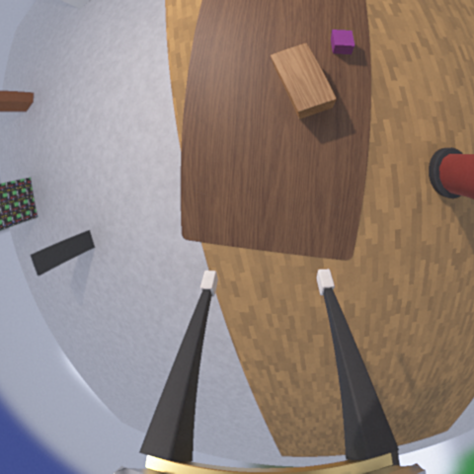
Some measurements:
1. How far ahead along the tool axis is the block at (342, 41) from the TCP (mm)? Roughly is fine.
about 273 mm
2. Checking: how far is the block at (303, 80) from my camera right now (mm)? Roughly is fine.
about 258 mm
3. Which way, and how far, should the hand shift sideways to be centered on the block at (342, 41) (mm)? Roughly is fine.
118 mm to the right
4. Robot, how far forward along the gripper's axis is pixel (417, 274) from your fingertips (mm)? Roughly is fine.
about 153 mm
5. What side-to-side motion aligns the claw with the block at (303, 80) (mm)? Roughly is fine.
53 mm to the right
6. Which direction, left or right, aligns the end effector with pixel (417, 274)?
right
